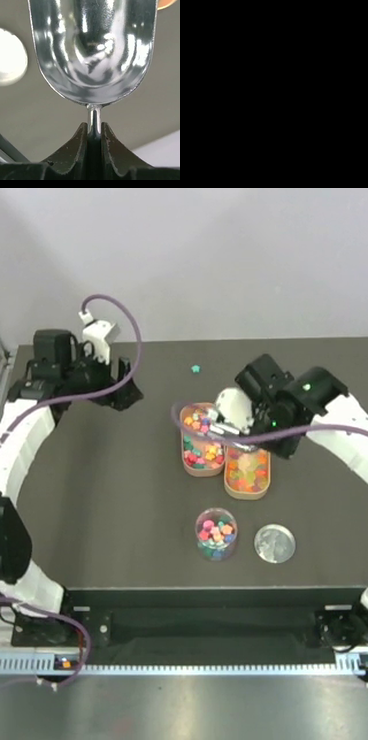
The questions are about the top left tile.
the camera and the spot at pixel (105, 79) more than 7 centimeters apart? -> Yes.
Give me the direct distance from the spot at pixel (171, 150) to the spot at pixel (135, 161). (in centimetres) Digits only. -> 58.1
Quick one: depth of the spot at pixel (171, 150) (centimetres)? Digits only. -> 58.1
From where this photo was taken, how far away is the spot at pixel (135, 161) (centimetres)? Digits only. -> 7.7
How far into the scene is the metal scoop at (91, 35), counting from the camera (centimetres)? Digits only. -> 9.7
